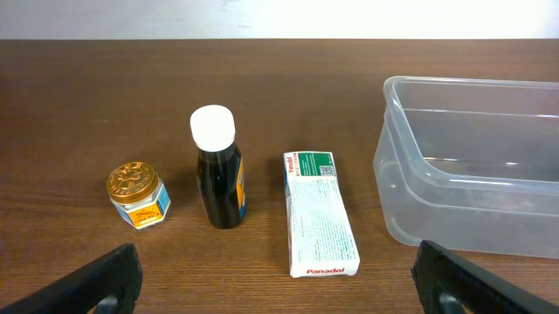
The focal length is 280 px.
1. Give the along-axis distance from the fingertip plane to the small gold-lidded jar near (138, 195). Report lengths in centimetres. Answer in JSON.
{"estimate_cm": 12.1}
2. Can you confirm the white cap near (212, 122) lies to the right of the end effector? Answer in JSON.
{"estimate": false}
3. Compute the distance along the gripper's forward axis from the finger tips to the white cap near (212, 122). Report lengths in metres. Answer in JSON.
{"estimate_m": 0.116}
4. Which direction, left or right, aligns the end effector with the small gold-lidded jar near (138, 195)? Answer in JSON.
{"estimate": "left"}
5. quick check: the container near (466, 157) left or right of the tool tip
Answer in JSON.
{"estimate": "right"}
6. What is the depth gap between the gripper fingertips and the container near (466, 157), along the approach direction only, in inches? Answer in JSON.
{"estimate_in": 8.7}
